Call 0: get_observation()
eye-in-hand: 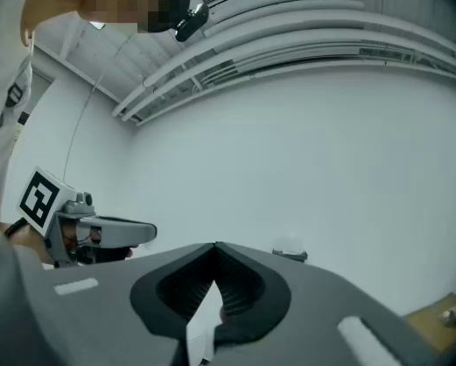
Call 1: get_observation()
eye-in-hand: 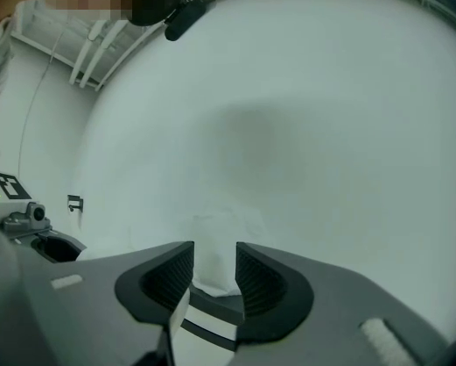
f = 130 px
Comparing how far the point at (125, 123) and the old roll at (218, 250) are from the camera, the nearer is the old roll at (218, 250).
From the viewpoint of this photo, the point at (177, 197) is 0.8 ft away.
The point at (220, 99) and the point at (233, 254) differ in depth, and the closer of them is the point at (233, 254).
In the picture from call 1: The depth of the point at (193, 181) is 0.8 ft.
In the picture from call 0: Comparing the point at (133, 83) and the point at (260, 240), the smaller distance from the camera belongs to the point at (260, 240).
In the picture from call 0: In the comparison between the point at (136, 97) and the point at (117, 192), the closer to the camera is the point at (136, 97).
